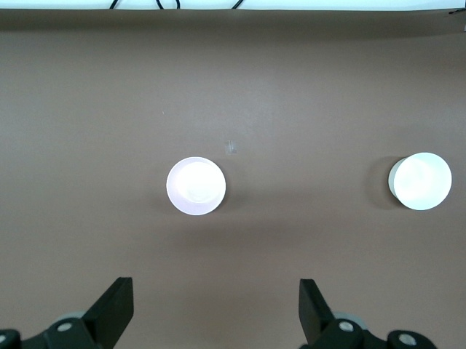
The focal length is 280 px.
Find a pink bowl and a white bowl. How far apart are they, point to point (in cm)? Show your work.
Pink bowl: pixel (195, 186), depth ≈ 60.7 cm
White bowl: pixel (421, 181), depth ≈ 59.7 cm
Gap across the image ≈ 48.4 cm
Depth gap = 60.7 - 59.7 = 1.0 cm
Total distance = √(gap across the image² + depth gap²) = √(48.4² + 1.0²) = 48.4 cm
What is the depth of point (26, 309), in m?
0.639
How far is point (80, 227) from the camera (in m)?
0.619
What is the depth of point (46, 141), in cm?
60.1
